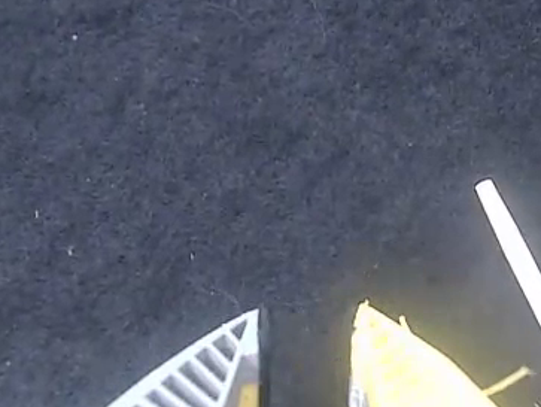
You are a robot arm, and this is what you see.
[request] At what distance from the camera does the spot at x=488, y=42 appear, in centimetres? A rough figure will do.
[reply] It's roughly 20 centimetres from the lens.
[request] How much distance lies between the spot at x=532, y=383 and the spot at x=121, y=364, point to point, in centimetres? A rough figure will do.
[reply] Close to 10 centimetres.
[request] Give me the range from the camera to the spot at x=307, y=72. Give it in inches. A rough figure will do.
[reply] 8 inches, roughly.
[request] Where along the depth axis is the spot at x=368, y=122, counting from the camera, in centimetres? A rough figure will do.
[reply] The camera is 19 centimetres from the spot at x=368, y=122.
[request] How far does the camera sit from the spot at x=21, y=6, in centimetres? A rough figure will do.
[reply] It's about 20 centimetres away.
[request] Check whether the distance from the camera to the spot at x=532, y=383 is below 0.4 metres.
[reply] Yes.
